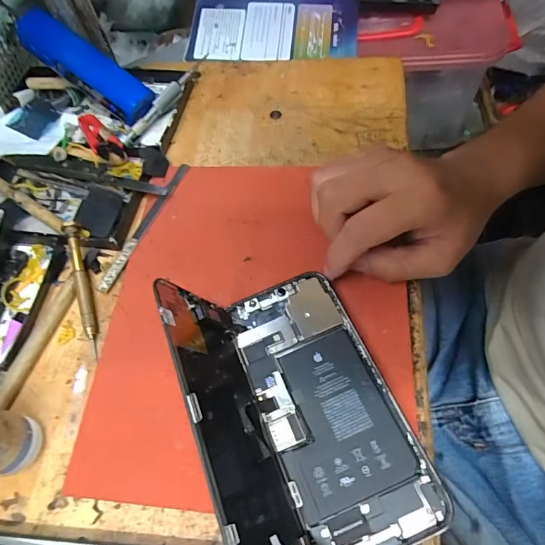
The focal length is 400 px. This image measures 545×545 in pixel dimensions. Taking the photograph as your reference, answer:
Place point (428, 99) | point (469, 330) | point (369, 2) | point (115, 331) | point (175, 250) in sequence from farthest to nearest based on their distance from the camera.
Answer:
point (428, 99) → point (369, 2) → point (469, 330) → point (175, 250) → point (115, 331)

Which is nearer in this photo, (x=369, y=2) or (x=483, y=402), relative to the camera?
(x=483, y=402)

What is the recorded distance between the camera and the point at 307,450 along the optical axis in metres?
0.226

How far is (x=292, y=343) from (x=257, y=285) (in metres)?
0.053

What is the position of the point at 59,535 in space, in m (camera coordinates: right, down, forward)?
(-0.121, 0.149, 0.224)

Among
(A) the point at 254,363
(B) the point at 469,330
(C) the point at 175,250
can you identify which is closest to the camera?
(A) the point at 254,363

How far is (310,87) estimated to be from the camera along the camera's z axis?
390mm

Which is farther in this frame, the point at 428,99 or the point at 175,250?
the point at 428,99

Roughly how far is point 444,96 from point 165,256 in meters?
0.406

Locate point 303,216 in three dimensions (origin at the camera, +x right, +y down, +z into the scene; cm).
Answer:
(2.4, -4.3, 31.5)

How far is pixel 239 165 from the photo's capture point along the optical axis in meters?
0.351

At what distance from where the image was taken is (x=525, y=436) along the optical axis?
0.332 m

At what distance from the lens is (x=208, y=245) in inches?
12.18

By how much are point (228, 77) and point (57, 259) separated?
245 mm

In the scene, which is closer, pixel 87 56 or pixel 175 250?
pixel 175 250

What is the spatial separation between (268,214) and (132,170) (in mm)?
127

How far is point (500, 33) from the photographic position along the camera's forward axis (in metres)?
0.443

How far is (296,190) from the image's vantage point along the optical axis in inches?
12.86

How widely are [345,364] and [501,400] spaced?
18.7 centimetres

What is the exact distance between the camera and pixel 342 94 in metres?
0.383

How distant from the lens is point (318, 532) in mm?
208

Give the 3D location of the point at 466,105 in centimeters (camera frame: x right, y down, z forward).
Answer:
(24.2, -20.9, 51.3)

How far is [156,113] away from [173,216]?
117 millimetres
